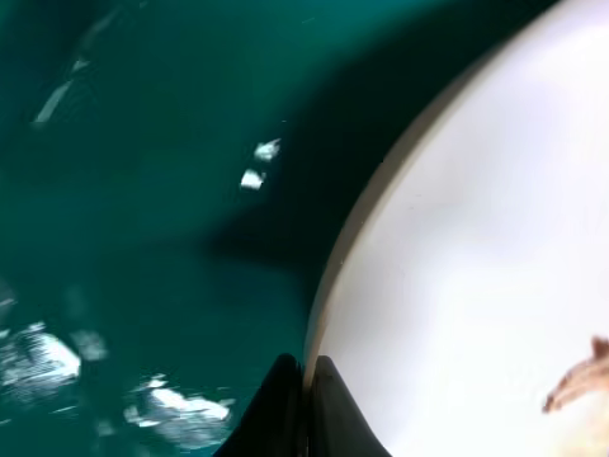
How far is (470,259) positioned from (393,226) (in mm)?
30

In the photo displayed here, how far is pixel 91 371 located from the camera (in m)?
0.114

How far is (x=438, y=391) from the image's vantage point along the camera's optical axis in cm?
12.9

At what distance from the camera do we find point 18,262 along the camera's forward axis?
102 millimetres

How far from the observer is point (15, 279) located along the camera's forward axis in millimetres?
103

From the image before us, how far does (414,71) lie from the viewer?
112 mm

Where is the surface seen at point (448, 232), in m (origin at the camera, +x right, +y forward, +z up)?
(0.041, 0.118, -0.001)

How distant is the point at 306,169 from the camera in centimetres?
11.3

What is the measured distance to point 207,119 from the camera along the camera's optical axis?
0.340ft

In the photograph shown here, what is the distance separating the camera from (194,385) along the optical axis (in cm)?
12.2

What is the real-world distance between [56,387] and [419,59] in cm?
13.5

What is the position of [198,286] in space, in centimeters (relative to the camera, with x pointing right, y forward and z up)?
(-3.0, 11.5, -1.6)

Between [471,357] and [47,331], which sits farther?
[471,357]

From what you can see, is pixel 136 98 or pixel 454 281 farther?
pixel 454 281

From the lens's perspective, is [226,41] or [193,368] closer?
[226,41]

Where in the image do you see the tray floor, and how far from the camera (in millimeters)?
(124, 191), 104 millimeters

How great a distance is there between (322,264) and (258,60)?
58 millimetres

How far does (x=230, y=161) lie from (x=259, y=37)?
0.031 m
